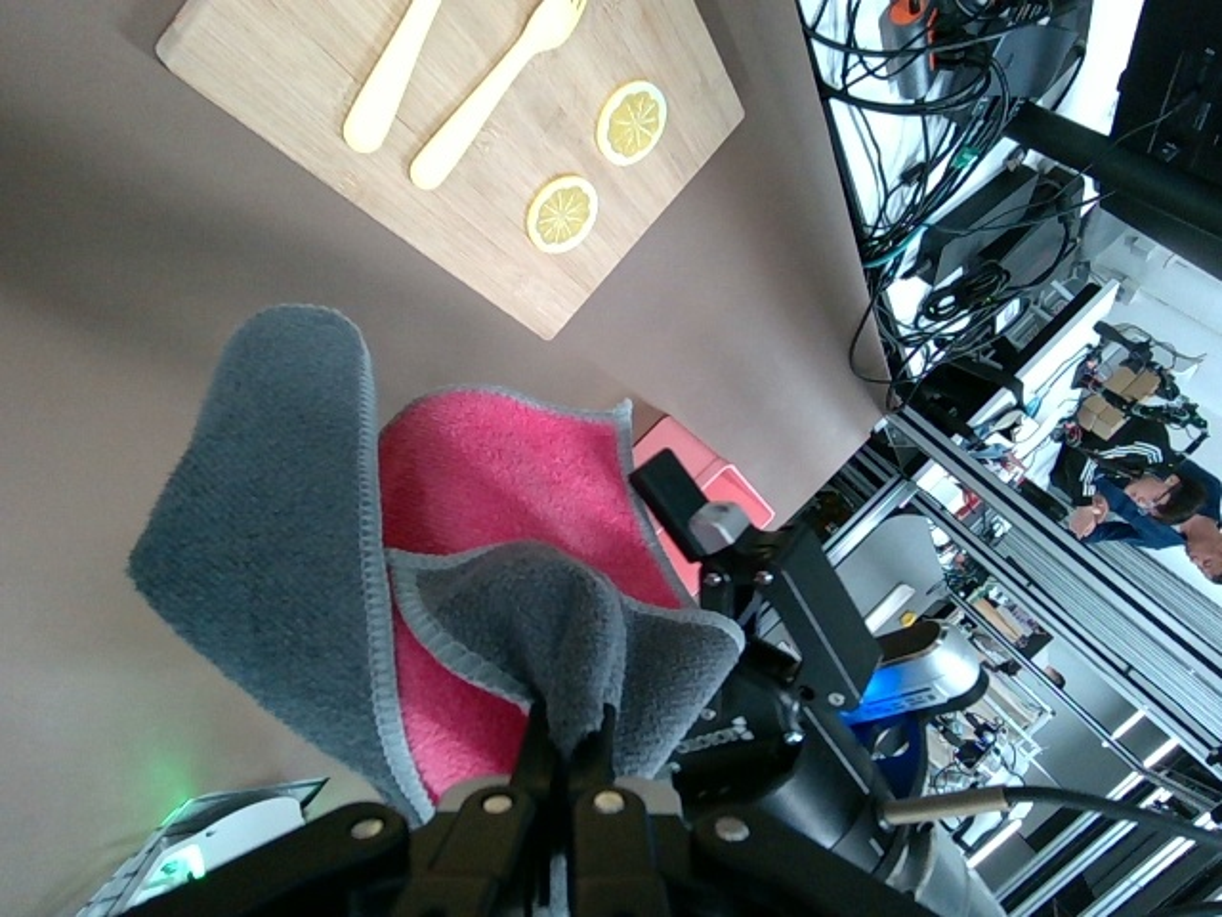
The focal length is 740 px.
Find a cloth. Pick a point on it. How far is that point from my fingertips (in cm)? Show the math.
Where the fingertips would meet: at (570, 746), depth ≈ 16.4 cm
Cloth: at (499, 507), depth ≈ 19.7 cm
Ahead = object depth - fingertip depth = 19.7 - 16.4 = 3.3 cm
Right of the fingertips ≈ -2.1 cm
Down from the fingertips ≈ -5.1 cm
Distance = √(ahead² + right² + down²) = √(3.3² + (-2.1)² + (-5.1)²) = 6.4 cm
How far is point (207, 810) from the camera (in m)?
0.800
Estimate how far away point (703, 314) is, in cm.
76.6
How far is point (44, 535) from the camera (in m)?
0.468
